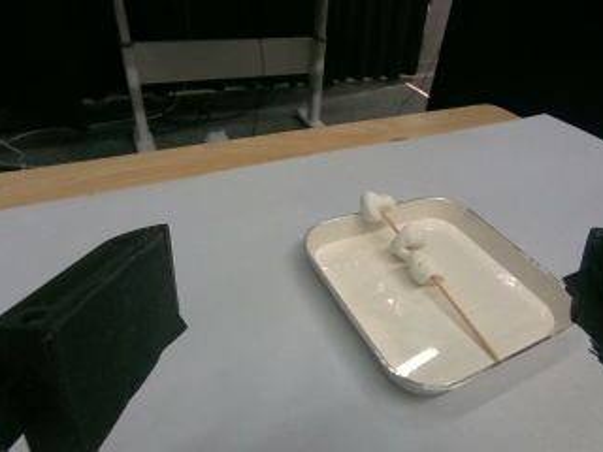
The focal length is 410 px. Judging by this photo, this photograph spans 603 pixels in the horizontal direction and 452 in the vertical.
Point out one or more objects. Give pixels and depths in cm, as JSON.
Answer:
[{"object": "wooden skewer", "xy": [462, 317], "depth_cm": 25.9}]

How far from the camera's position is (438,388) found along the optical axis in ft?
0.673

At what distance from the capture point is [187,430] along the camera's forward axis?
0.668ft

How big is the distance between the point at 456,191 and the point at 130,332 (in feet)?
1.202

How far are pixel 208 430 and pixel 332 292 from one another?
0.103 metres

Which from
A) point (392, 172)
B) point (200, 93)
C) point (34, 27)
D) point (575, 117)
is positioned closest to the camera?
point (392, 172)

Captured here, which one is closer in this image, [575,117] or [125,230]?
[125,230]

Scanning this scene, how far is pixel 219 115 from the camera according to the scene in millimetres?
1938

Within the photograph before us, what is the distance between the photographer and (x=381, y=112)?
2.080m

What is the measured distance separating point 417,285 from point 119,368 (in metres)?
0.242

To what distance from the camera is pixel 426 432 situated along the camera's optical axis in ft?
0.672

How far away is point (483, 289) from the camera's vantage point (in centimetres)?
28.5

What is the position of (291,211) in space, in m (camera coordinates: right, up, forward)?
(-0.008, 0.012, 0.351)

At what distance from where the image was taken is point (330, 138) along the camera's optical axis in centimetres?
50.5

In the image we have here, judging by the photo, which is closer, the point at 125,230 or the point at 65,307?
the point at 65,307

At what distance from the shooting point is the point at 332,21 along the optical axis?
2111 millimetres

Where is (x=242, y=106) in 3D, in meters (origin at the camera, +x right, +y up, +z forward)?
(-0.287, 0.588, 2.039)

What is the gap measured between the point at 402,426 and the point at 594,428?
0.351 ft
